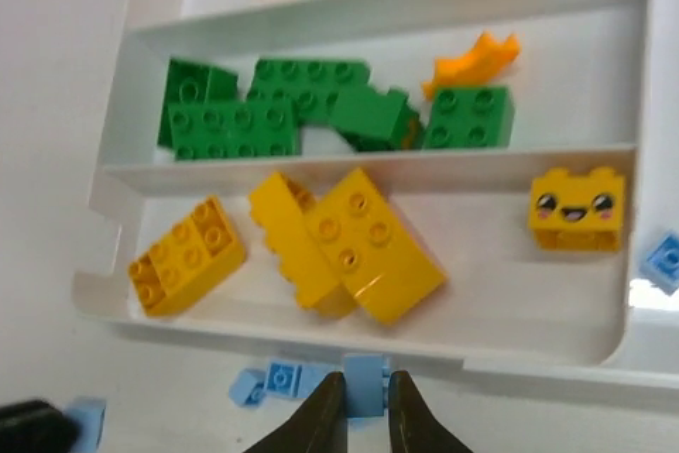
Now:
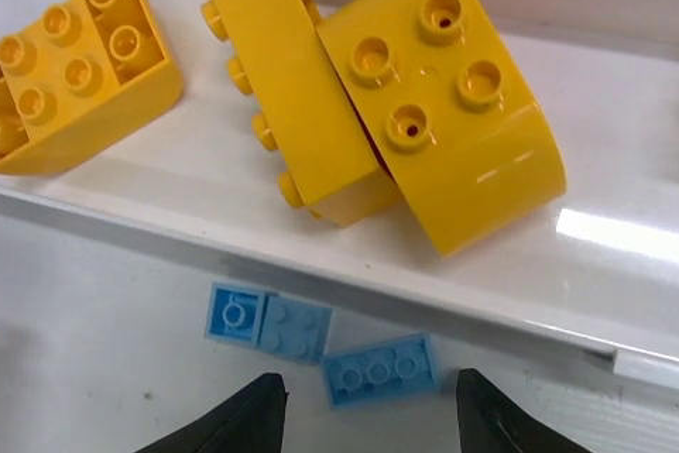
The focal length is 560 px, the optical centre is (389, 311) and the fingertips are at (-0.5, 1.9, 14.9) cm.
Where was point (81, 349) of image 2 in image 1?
[200, 416]
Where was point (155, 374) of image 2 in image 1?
[242, 425]
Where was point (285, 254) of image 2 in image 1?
[307, 338]
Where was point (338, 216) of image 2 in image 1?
[332, 312]
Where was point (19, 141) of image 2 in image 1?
[160, 297]
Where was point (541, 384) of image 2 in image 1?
[468, 397]
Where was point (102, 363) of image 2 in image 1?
[212, 423]
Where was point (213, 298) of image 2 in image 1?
[270, 370]
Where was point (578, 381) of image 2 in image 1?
[491, 392]
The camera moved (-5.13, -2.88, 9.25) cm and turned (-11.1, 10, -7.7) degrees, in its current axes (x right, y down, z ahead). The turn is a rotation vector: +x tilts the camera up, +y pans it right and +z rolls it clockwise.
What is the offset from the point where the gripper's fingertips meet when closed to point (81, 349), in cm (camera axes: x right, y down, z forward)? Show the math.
Same point in image 1: (200, 416)
Lens distortion: small
With the camera's turn undone = (200, 416) rotated by (11.1, -10, 7.7) degrees = (80, 276)
Disparity in y = 276 - 349 = -73 px
Pixels from centre = 276 - 311 = -35 px
Depth = (focal length * move down - pixels from centre * move ahead) / disparity = (560 * (-2.88) - (-35) * 9.25) / (-73) = (-1612.8 - (-323.75)) / (-73) = -1289.05 / (-73) = 17.7 cm
Right of the camera ≈ -9.9 cm
Down from the camera ≈ 1.2 cm
Offset = (right, down, depth) - fingertips = (-9.9, 1.2, 17.7) - (-0.5, 1.9, 14.9) = (-9.4, -0.7, 2.8) cm
Is that point where the fingertips would close? no
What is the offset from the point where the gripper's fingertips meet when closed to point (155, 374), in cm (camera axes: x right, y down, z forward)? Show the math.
Same point in image 1: (242, 425)
Lens distortion: small
With the camera's turn undone = (242, 425) rotated by (11.1, -10, 7.7) degrees = (127, 290)
Disparity in y = 290 - 374 = -84 px
Pixels from centre = 290 - 311 = -21 px
Depth = (focal length * move down - pixels from centre * move ahead) / disparity = (560 * (-2.88) - (-21) * 9.25) / (-84) = (-1612.8 - (-194.25)) / (-84) = -1418.55 / (-84) = 16.9 cm
Right of the camera = (x - centre x) * depth / focal length = (155 - 389) * 16.9 / 560 = -7.1 cm
Down from the camera = (y - centre y) * depth / focal length = (374 - 311) * 16.9 / 560 = 1.9 cm
Offset = (right, down, depth) - fingertips = (-7.1, 1.9, 16.9) - (-0.5, 1.9, 14.9) = (-6.6, 0.0, 2.0) cm
Is that point where the fingertips would close? no
